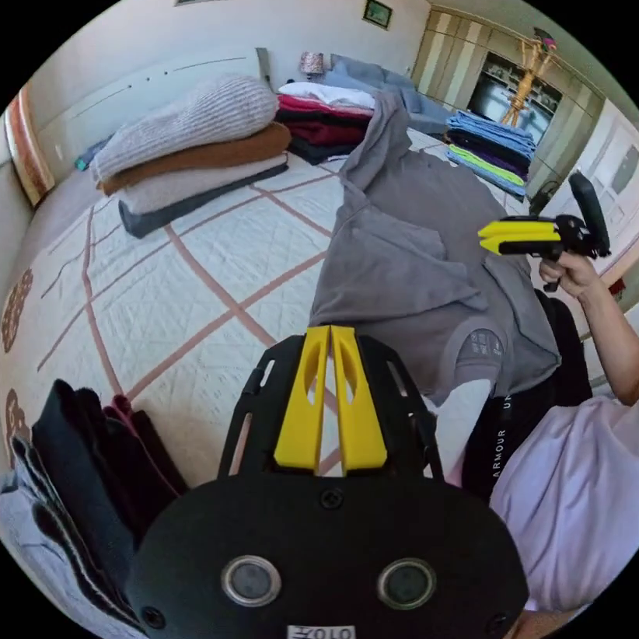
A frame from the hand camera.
How much distance separates the camera from the surface at (179, 322)? Answer in cm. Format: JSON
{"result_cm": 24.4}

depth of the surface at (353, 257)
Answer in cm. Format: JSON
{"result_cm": 29.3}

distance camera the surface at (265, 249)
Answer in cm. Format: JSON
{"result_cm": 30.9}

Hey, which is nearer the camera, the surface at (469, 259) or the surface at (169, 168)? Format: JSON
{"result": "surface at (169, 168)"}

Find the depth of the surface at (148, 454). Answer in cm. Format: JSON
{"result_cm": 15.6}

